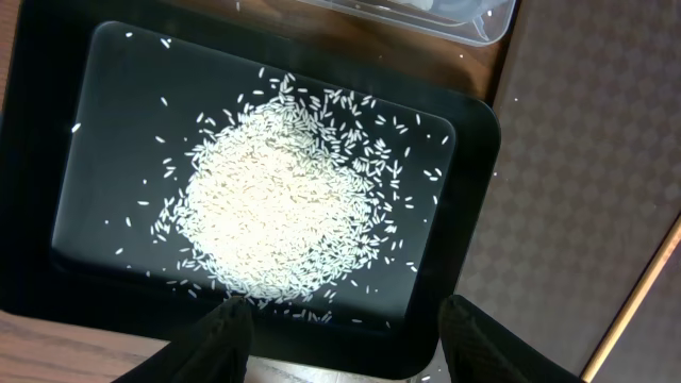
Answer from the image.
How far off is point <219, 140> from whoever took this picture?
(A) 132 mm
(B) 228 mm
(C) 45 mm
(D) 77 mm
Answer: (B) 228 mm
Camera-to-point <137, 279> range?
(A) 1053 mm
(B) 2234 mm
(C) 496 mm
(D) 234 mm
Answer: (D) 234 mm
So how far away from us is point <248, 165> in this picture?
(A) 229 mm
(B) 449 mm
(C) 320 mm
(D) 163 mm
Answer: (A) 229 mm
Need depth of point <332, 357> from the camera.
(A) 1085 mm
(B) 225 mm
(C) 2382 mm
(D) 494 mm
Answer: (B) 225 mm
